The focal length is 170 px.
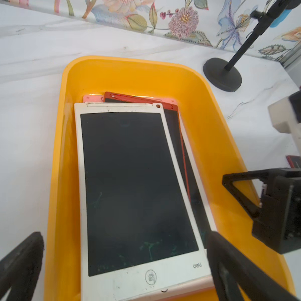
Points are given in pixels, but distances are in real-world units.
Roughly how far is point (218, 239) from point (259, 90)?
566mm

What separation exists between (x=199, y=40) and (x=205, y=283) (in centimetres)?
62.0

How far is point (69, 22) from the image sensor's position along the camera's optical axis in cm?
38.8

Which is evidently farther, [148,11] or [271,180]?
[148,11]

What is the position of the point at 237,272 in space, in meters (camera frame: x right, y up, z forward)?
(0.035, -0.048, 0.078)

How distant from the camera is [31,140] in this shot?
234 mm

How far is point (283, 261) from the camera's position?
0.207m

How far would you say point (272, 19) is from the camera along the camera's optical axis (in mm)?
385

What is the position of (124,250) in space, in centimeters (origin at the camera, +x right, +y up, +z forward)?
(-3.3, -11.2, 20.2)

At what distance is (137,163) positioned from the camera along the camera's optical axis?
25.1cm

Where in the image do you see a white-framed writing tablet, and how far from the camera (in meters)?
(135, 187), 0.236 meters

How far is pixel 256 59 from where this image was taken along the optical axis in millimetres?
634

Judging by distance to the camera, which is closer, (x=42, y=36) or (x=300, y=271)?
(x=300, y=271)

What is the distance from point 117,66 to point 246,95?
38.4 centimetres

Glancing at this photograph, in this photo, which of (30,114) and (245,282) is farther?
(30,114)

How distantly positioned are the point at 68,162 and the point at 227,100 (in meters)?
0.411

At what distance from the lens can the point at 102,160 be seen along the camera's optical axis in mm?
233

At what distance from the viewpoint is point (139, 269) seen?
0.658 feet
